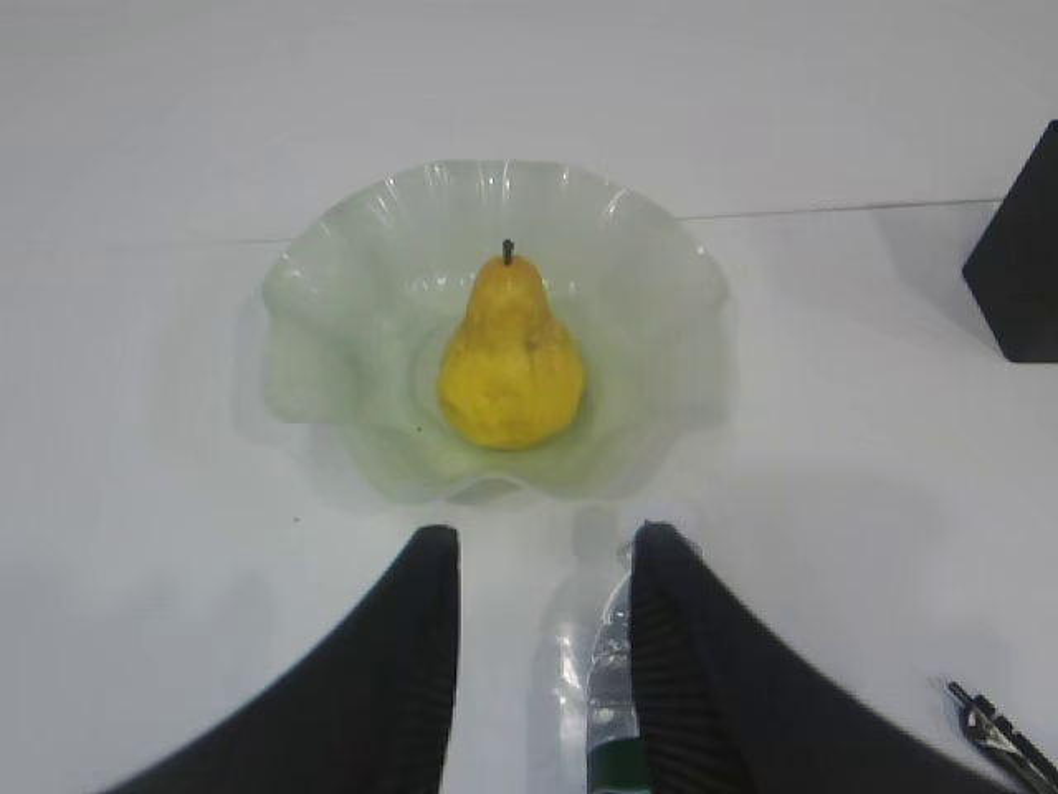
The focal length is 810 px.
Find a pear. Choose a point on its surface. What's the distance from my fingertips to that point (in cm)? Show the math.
Where the fingertips would meet: pixel (545, 584), depth ≈ 12.0 cm
Pear: pixel (508, 356), depth ≈ 34.5 cm
Ahead = object depth − fingertip depth = 34.5 − 12.0 = 22.5 cm
Right of the fingertips ≈ -1.2 cm
Down from the fingertips ≈ -3.8 cm
Distance = √(ahead² + right² + down²) = √(22.5² + (-1.2)² + (-3.8)²) = 22.9 cm
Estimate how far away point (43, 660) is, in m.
0.325
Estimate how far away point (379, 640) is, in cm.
8.6
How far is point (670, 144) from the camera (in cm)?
55.3
